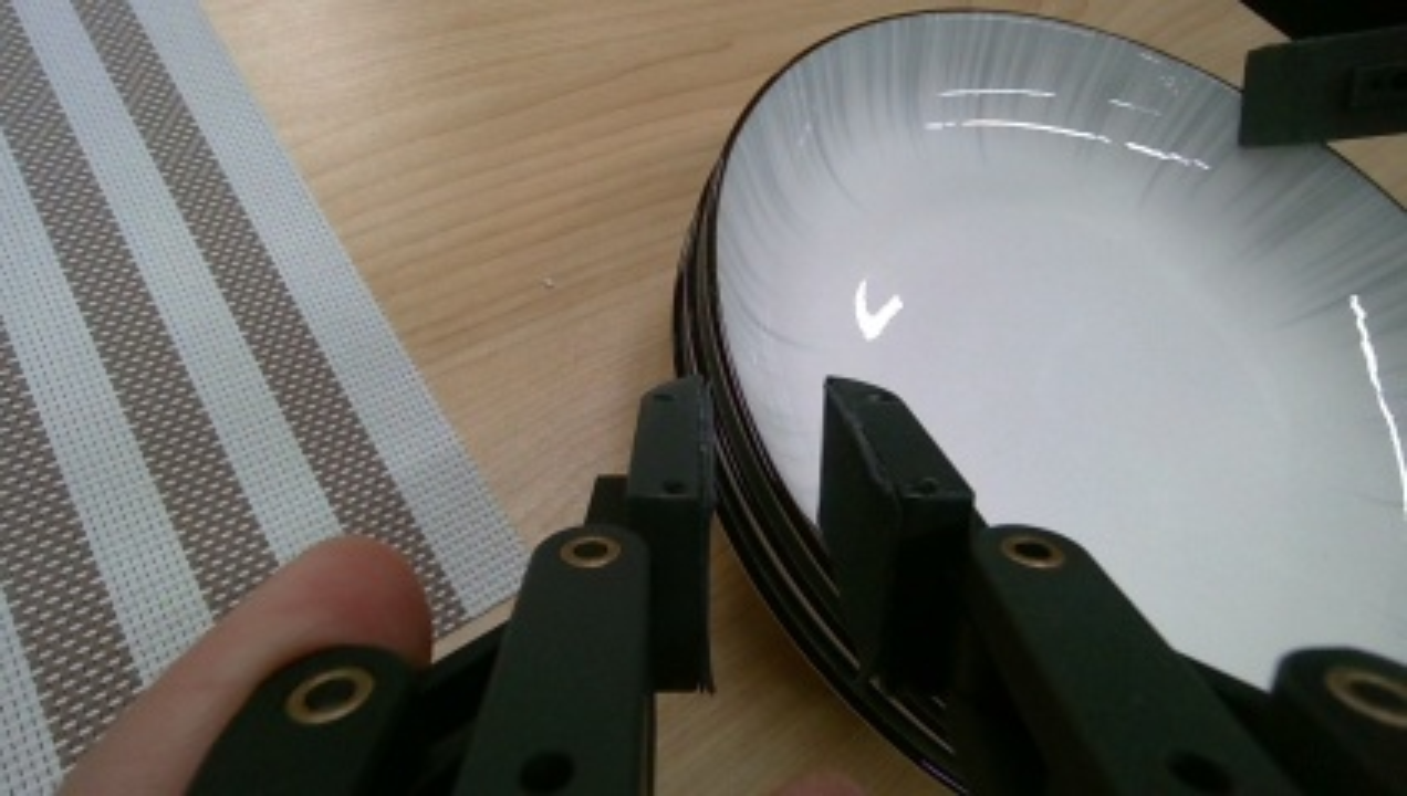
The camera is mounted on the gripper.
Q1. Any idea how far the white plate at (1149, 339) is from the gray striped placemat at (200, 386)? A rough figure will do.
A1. 22 cm.

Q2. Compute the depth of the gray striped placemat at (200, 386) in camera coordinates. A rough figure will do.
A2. 14 cm.

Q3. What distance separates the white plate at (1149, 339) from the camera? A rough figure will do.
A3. 19 cm.

